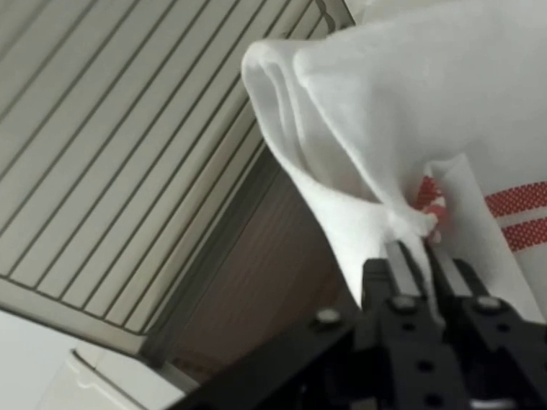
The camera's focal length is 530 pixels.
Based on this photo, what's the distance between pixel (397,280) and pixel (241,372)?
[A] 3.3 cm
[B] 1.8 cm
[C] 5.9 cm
C
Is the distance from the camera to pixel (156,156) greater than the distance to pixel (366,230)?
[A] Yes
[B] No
A
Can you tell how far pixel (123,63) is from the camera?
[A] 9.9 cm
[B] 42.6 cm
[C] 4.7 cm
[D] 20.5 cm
D
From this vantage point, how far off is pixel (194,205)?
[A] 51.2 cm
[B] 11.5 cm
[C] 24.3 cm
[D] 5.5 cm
C
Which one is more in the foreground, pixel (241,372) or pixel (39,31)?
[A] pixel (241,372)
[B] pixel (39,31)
A
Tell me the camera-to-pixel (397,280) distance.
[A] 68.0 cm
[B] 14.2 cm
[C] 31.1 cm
B
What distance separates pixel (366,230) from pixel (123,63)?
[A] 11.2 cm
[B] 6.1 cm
A
